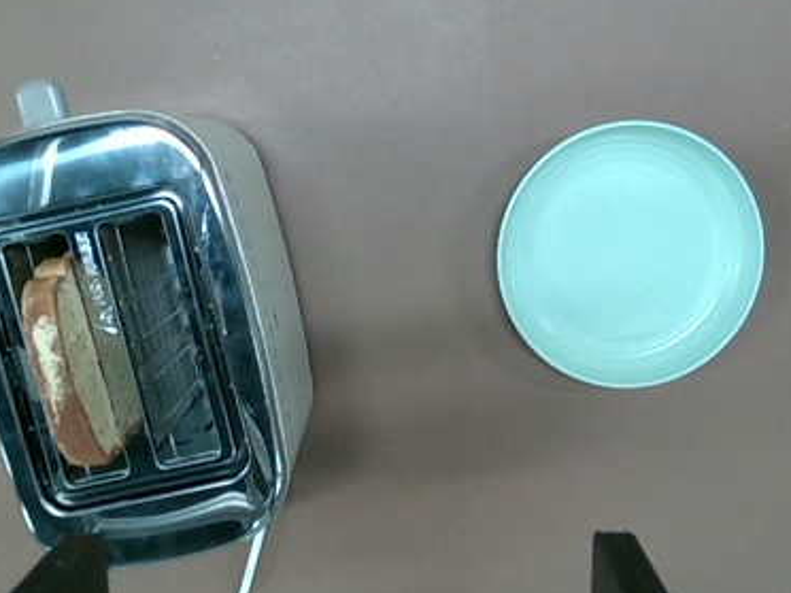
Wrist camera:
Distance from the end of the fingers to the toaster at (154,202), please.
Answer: ~30.4cm
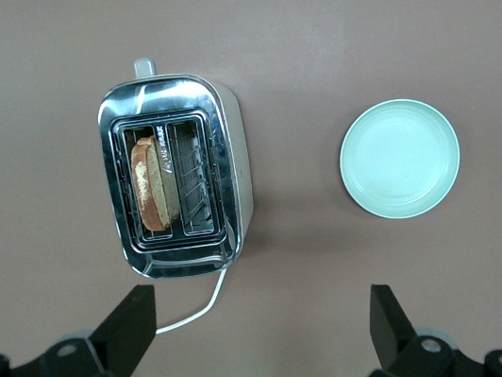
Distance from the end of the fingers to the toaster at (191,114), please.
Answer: ~30.3cm
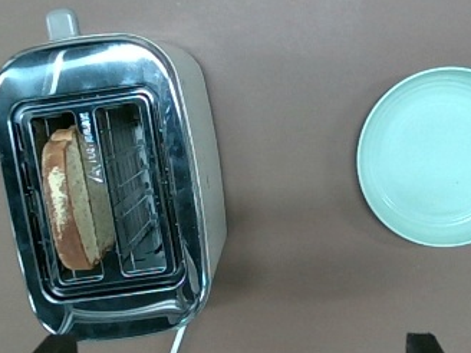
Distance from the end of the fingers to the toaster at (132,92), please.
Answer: ~30.2cm
